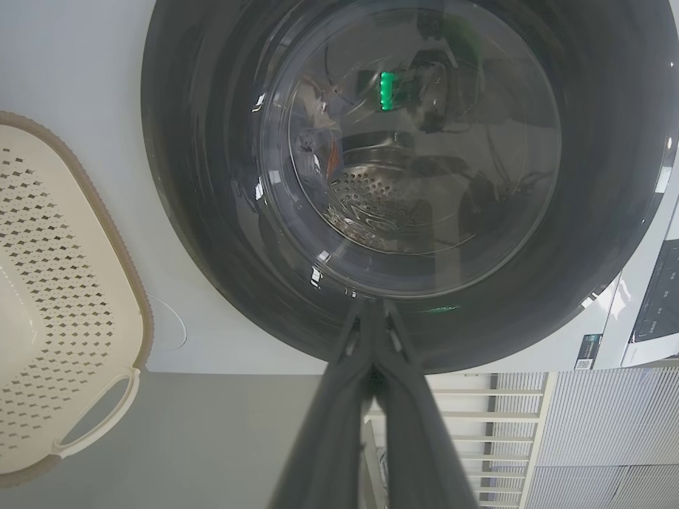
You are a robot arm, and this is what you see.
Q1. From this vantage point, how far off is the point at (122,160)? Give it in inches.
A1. 15.6

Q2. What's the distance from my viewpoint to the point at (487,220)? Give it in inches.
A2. 14.8

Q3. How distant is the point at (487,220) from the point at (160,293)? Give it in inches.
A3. 16.4

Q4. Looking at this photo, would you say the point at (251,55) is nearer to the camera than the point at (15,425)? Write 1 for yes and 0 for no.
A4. 1

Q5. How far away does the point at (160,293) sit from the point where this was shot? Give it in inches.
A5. 18.4

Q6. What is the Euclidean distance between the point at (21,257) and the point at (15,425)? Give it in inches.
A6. 7.1

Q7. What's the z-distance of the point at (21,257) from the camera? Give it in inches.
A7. 16.3

